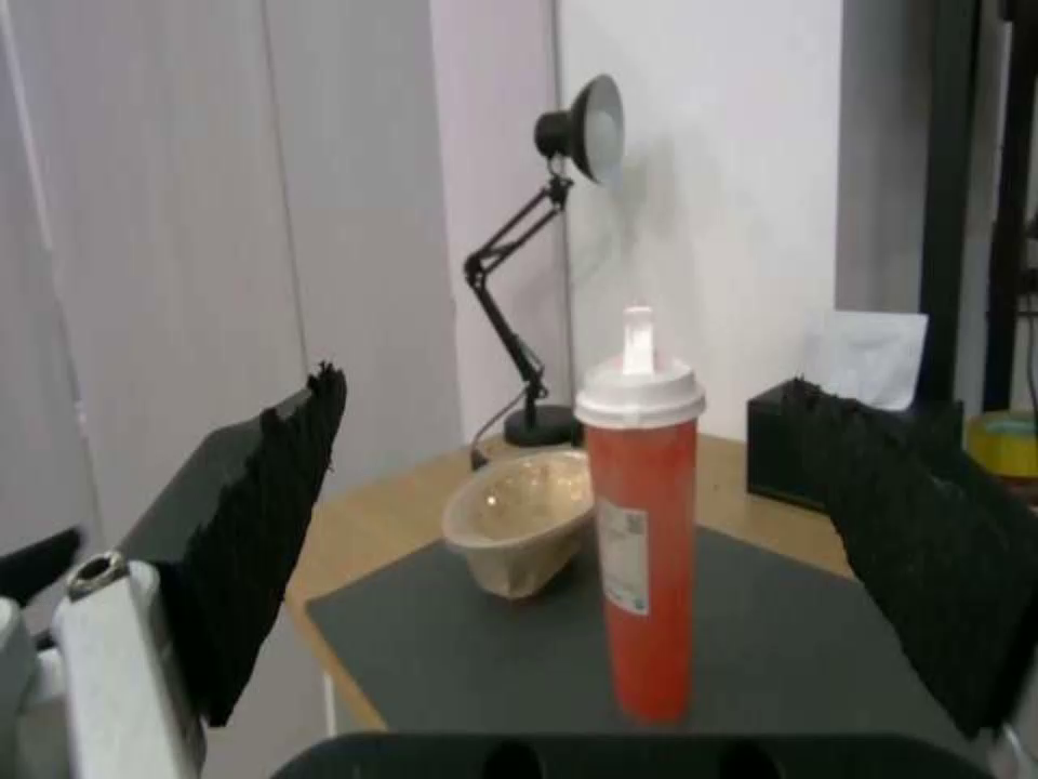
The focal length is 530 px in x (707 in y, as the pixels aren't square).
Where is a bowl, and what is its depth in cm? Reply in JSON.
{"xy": [514, 504], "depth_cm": 61.4}
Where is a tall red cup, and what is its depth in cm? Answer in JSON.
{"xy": [639, 401], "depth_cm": 33.5}
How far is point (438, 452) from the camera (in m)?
1.419
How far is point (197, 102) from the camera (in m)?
1.009
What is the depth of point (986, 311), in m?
1.086
